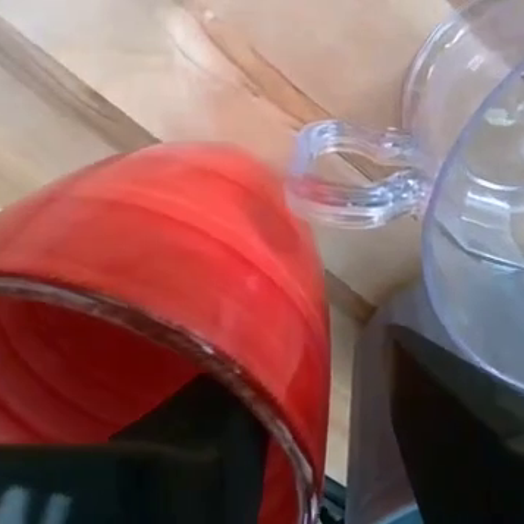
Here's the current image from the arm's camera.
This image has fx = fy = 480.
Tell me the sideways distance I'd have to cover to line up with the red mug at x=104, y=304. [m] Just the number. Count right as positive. -0.036
